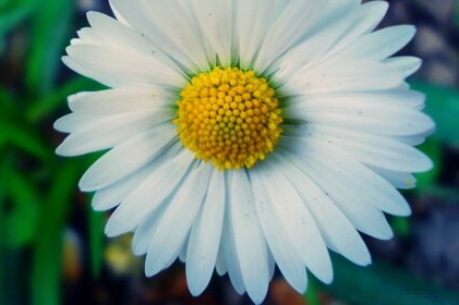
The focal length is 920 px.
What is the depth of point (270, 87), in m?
0.07
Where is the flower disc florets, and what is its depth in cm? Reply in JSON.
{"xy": [229, 118], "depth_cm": 6.9}
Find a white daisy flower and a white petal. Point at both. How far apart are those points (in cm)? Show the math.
White daisy flower: at (244, 116), depth ≈ 6.8 cm
White petal: at (365, 119), depth ≈ 6.4 cm
Gap across the image ≈ 0.8 cm
Depth gap = 6.8 - 6.4 = 0.4 cm
Straight-line distance = sqrt(gap across the image^2 + depth gap^2) = sqrt(0.8^2 + 0.4^2) = 0.9 cm
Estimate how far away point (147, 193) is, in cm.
6.8
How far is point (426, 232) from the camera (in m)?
0.10
